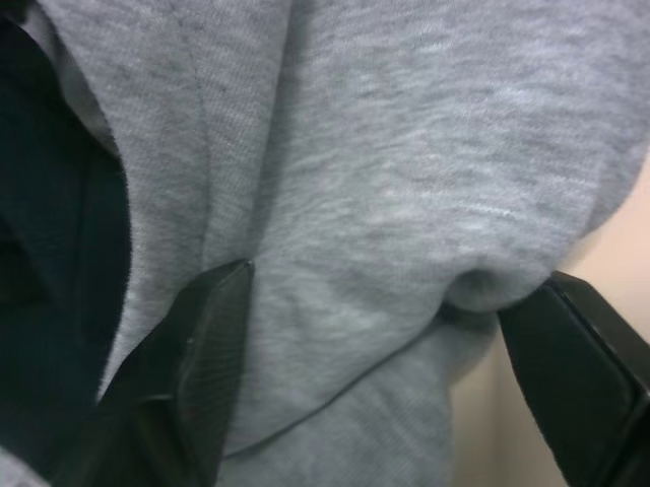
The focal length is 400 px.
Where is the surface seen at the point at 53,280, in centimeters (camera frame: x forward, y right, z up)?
(9.5, -6.5, -0.9)

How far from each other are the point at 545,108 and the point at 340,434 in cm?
7.8

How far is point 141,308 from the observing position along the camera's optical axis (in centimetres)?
8.6

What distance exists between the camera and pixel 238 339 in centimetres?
8.4

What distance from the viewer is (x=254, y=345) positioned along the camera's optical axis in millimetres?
87

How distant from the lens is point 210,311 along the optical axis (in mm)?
72

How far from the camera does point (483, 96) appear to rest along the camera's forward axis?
7.7cm

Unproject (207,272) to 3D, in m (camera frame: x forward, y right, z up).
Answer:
(0.085, -0.025, -0.006)

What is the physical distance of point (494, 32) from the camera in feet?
0.260

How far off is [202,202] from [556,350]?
0.075 meters

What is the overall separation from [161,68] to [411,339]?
0.240 ft

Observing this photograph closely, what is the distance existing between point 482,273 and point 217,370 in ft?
0.171

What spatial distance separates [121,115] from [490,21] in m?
0.074

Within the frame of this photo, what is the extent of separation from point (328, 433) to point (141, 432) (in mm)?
44

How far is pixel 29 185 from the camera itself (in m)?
0.091

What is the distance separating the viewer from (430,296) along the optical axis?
0.248 feet

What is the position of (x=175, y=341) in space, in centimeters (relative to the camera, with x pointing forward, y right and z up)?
(6.5, -2.4, -1.6)

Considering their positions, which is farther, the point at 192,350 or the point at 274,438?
the point at 274,438

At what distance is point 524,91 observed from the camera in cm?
7.4
